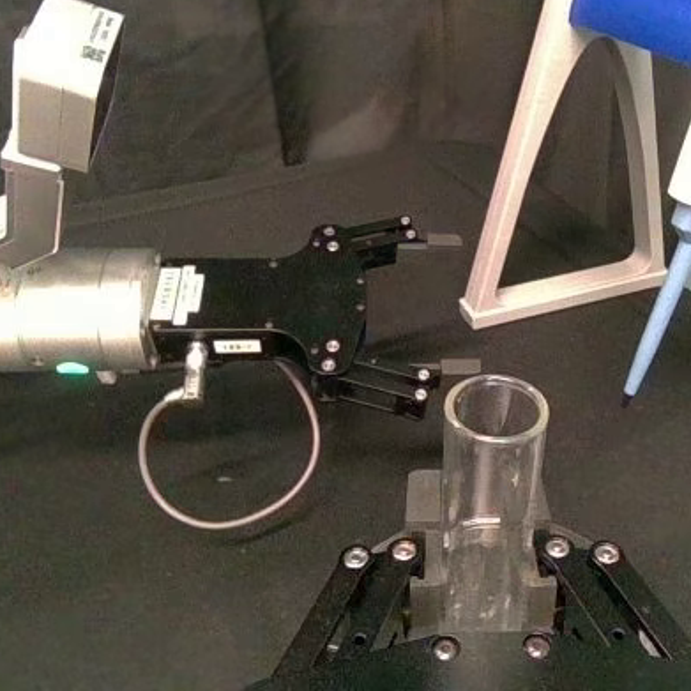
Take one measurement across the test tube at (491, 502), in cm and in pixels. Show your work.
Real span ~ 1.8 cm
Opposite edges: (443, 501), (533, 504)
Span in pixels = sqrt((533 - 443)**2 + (504 - 501)**2) = 90 px
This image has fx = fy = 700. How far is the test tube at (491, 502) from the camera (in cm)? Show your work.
Depth = focal length * real span / span in pixels = 700 * 1.8 / 90 = 14.0 cm
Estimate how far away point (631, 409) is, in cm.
42.8
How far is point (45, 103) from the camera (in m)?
0.209
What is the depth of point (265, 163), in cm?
74.6
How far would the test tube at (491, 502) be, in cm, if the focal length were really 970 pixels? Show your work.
Depth = focal length * real span / span in pixels = 970 * 1.8 / 90 = 19.4 cm
